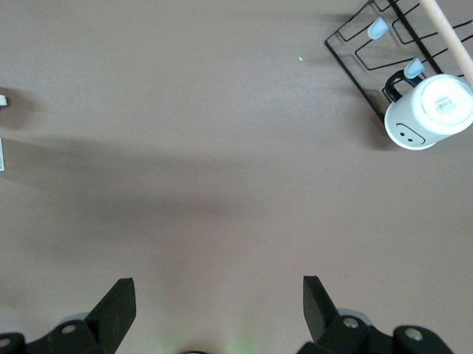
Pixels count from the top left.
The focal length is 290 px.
**What's the distance between the gripper's fingertips and the cup located at (436, 110)?
[A] 7.2 inches
[B] 31.8 inches
[C] 66.6 inches
[D] 15.2 inches**
[D] 15.2 inches

